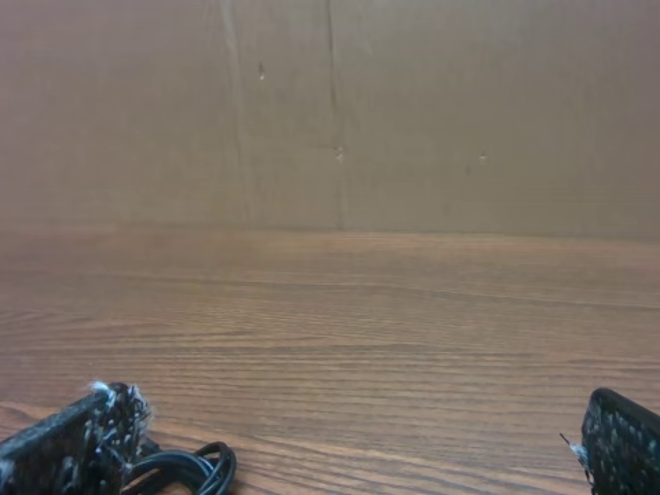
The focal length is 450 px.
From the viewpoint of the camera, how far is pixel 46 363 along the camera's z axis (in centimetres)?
43.4

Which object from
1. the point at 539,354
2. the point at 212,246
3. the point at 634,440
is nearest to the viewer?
the point at 634,440

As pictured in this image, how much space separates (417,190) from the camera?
603mm

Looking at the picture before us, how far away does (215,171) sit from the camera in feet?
2.23

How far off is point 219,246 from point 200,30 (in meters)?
0.29

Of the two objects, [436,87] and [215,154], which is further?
[215,154]

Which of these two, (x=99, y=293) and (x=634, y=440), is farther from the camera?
(x=99, y=293)

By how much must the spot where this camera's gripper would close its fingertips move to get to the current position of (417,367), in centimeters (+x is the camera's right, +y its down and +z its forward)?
(6.6, 6.7, 27.8)

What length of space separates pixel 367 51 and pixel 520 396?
1.417 feet

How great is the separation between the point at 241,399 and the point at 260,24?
458 millimetres

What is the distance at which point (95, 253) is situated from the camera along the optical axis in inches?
25.87

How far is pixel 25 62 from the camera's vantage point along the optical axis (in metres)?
0.69

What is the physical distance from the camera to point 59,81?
69.2 centimetres

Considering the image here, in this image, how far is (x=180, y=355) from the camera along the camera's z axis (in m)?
0.42

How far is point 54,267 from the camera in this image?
63.1cm

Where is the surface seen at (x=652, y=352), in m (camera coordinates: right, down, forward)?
(0.274, 0.089, 0.355)

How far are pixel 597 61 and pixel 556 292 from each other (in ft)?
0.89

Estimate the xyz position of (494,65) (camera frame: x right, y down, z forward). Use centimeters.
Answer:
(19.6, -21.8, 51.5)

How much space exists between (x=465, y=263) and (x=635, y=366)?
218mm

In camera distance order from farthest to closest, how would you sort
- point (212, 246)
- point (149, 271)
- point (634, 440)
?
point (212, 246)
point (149, 271)
point (634, 440)

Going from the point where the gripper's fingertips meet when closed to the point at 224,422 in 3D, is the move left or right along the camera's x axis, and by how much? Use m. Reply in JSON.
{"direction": "left", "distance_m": 0.086}

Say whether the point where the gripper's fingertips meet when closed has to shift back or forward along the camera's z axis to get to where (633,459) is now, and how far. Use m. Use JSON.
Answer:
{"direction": "back", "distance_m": 0.021}

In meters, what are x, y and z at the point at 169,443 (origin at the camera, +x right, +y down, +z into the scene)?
(-0.114, 0.141, 0.331)

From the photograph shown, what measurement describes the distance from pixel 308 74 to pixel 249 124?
111 mm

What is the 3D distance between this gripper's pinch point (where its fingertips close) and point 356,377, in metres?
0.29

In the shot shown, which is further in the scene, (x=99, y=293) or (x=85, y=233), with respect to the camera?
(x=85, y=233)

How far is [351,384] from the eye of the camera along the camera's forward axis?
36.4cm
